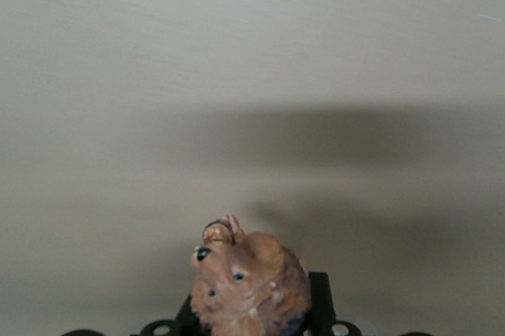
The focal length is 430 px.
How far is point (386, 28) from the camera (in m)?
0.199
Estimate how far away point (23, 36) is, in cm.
20.1
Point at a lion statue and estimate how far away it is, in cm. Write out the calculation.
Location: (250, 295)
Endpoints: (190, 305), (310, 305)
Apparent span = 310 - 190 = 120 px
Actual span ≈ 3.3 cm
Depth = focal length · actual span / apparent span = 430 · 3.3 / 120 = 11.8 cm
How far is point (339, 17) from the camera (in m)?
0.198
